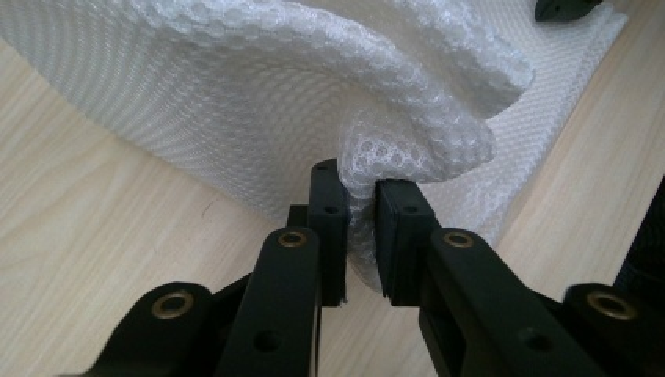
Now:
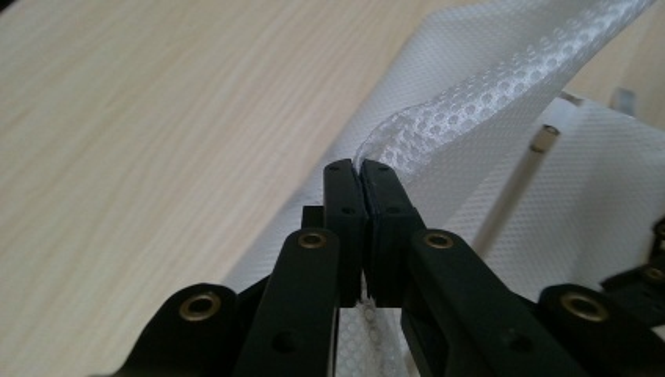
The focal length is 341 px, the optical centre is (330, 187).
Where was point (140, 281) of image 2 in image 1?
[31, 94]
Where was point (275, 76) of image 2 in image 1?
out of view
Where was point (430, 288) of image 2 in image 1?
on the gripper
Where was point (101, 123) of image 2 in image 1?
out of view
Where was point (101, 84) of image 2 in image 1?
out of view
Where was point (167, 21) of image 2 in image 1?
out of view
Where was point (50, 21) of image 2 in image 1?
out of view
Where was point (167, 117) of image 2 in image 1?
out of view
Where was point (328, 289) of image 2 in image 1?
on the gripper
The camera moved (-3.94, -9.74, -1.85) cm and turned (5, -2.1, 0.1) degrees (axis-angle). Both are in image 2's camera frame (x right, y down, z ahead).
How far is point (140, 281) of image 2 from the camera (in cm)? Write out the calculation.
Same point in image 1: (31, 94)
Lens distortion: small
Corrected for the turn = (31, 94) rotated by (-5, 2.1, -0.1) degrees = (58, 128)
Parallax in y = 128 − 281 = -153 px
Pixels from centre = 128 − 187 = -59 px
Depth = (focal length × move down − pixels from centre × move ahead) / parallax = (341 × (-9.74) − (-59) × (-1.85)) / (-153) = (-3321.34 − 109.15) / (-153) = -3430.49 / (-153) = 22.4 cm
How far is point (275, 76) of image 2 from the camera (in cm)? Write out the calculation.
Same point in image 1: out of view, so can't triangulate
Depth ≈ 26.6 cm
